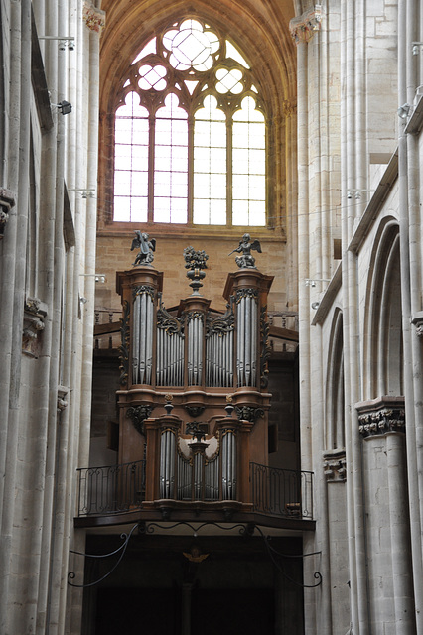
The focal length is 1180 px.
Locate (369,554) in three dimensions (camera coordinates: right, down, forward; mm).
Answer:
(2391, 3575, 17781)

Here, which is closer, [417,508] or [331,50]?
[417,508]

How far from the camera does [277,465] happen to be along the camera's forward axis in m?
25.5

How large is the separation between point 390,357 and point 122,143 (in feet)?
47.4

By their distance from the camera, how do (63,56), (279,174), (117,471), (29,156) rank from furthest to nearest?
(279,174) > (117,471) > (63,56) > (29,156)

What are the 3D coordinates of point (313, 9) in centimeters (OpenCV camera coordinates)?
(226, -683, 2611)

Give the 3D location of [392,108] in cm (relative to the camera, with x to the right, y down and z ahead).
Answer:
(312, -359, 2025)

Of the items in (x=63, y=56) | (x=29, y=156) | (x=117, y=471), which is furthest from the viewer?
(x=117, y=471)

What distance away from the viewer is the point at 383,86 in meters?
20.4

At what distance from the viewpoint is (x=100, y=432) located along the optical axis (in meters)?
25.0

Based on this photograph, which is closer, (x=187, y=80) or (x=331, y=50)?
(x=331, y=50)

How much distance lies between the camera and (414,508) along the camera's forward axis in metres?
14.0

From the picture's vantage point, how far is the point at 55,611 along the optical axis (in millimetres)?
17688

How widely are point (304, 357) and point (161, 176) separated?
8661 mm

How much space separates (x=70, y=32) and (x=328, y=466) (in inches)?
361

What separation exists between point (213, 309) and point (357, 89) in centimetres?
754

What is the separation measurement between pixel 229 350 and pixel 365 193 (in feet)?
18.3

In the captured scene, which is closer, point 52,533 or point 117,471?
point 52,533

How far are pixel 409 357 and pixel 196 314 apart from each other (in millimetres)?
10300

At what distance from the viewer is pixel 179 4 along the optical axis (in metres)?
31.3

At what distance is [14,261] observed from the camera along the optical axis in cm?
1173

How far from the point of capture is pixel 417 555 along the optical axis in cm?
1373

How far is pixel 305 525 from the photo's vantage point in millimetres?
22562
